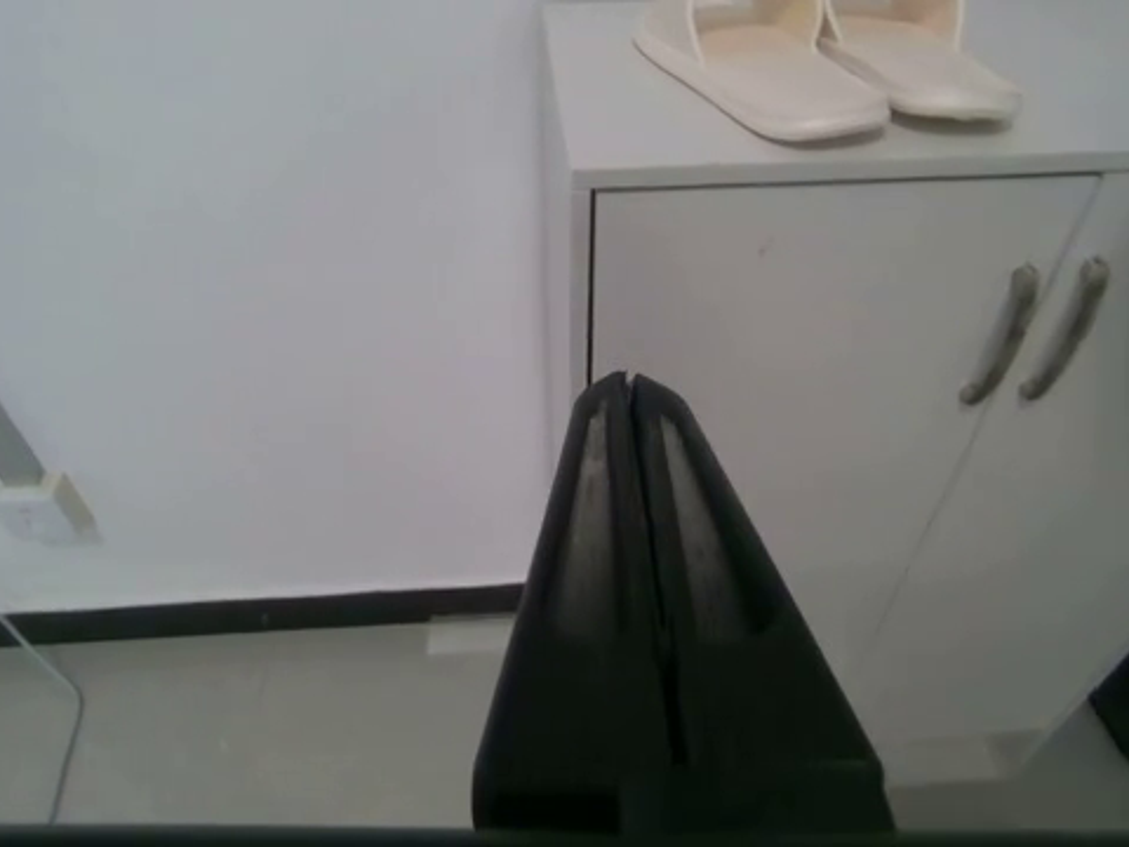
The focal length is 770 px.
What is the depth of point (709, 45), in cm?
38.1
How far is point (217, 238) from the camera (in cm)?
59.6
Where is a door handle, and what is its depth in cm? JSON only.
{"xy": [1005, 337], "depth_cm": 39.0}
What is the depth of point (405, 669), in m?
0.893
